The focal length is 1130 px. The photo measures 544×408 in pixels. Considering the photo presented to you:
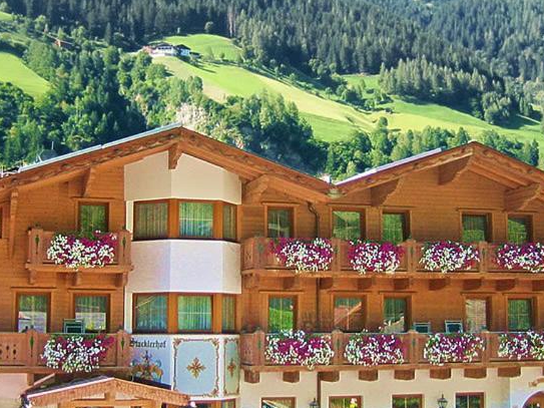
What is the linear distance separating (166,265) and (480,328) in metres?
9.38

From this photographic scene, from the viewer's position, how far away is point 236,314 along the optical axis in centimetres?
2902

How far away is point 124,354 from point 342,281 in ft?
20.3

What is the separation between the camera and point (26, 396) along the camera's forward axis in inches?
1035

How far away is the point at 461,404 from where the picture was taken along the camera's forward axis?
31.1m

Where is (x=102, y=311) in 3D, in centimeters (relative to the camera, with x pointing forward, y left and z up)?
(2850, 427, -270)

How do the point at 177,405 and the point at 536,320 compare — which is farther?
the point at 536,320

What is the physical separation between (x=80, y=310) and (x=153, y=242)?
8.27 feet

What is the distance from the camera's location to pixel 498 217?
32.2m

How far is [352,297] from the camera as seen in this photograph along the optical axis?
3054cm

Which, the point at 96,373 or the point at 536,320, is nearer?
the point at 96,373

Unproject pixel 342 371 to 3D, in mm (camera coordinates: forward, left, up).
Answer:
(29559, -1824, -4353)

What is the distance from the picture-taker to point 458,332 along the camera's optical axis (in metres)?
30.6

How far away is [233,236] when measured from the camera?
29078mm

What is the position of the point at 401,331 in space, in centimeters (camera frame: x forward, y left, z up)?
(3088, -351, -346)

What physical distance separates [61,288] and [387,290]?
28.6 feet

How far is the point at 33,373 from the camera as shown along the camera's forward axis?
88.2ft

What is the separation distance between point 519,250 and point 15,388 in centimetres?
1371

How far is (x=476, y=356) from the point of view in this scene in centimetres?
2984

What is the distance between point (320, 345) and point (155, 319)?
13.7 feet
